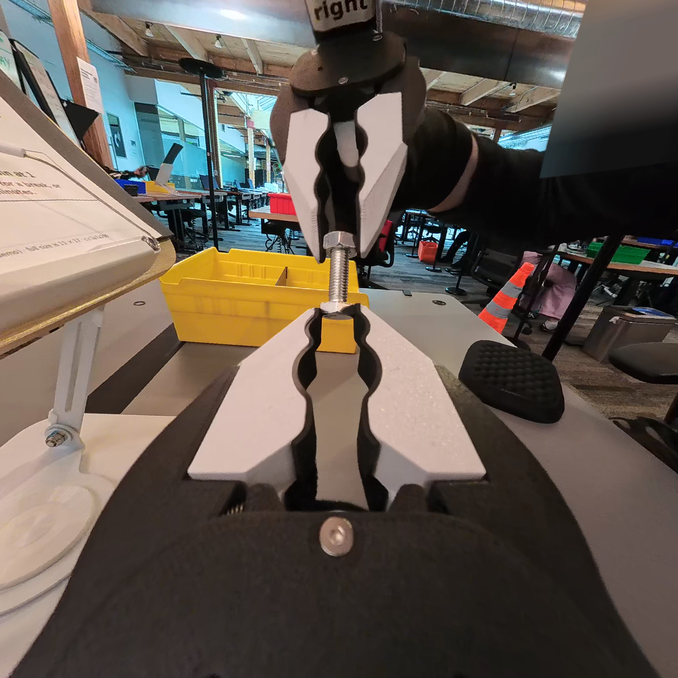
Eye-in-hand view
(1) From the camera, how far is the point at (497, 77)? (Unit: centimeters) Leave out the unit.
Solution: 348.6
(2) How far away from the viewer does the point at (182, 248) sit? (Unit: centimeters) Leave out the unit.
Solution: 380.6
(3) Give me the range from the camera to the grey tabletop at (422, 311). (Unit: centimeters) Leave out the unit.
Solution: 64.7
(4) what is distance of the point at (332, 112) to the camera
(Unit: centimeters) Leave out the unit.
Solution: 18.1
(5) What distance separates the point at (35, 533) from the camera? (Unit: centimeters) Leave out the unit.
Solution: 18.0
